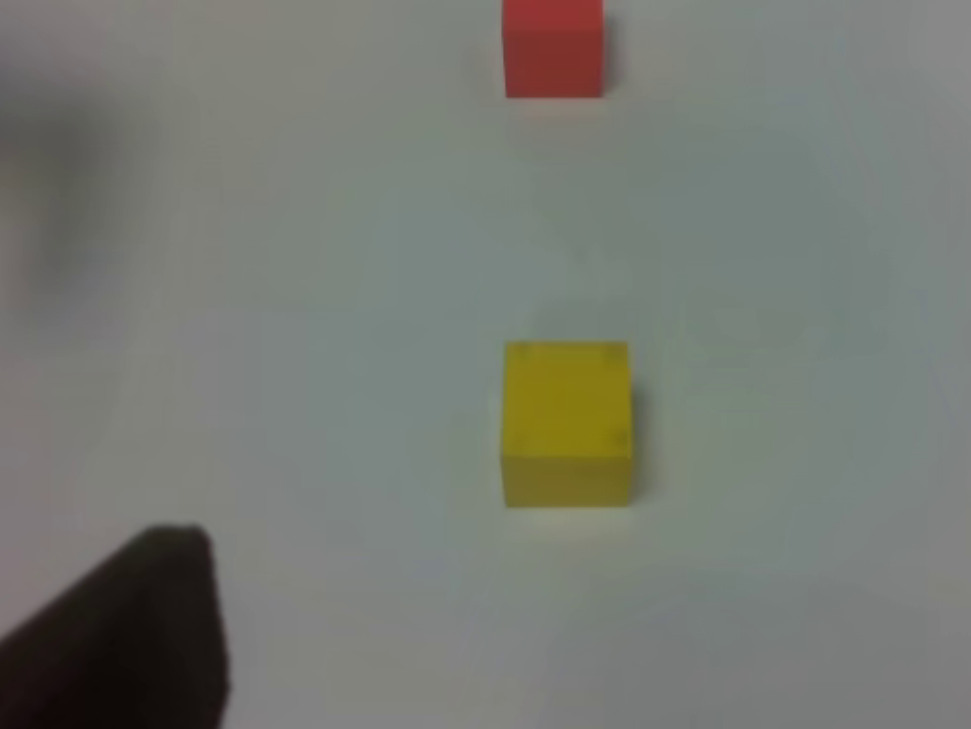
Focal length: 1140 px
Q1. Let me know the depth of the red cube at 553,25. Roughly is fine. Don't use digits.
A1. Forty-four centimetres.

Q2. how far forward along the approach axis is the yellow cube at 564,421 relative to the finger tips
Roughly is fine. Don't use digits.
A2. Twenty centimetres.

